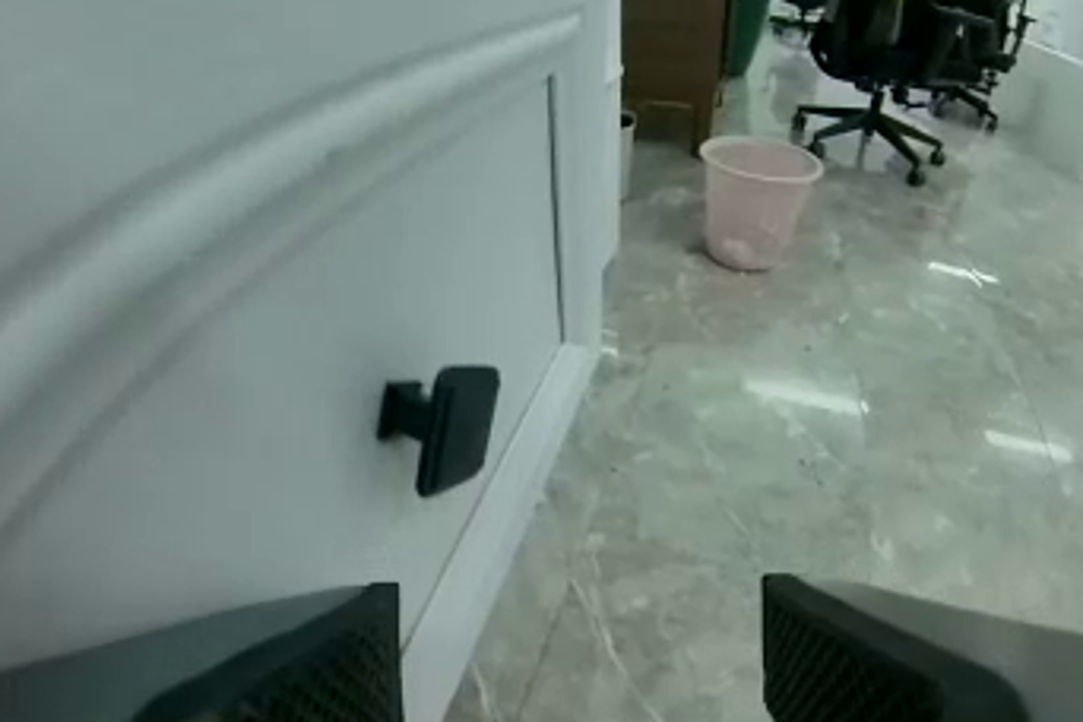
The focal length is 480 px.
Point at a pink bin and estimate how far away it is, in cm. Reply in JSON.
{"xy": [761, 182], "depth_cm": 92.6}
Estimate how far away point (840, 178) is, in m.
1.538
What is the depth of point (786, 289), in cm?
105.4
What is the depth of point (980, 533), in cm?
60.4
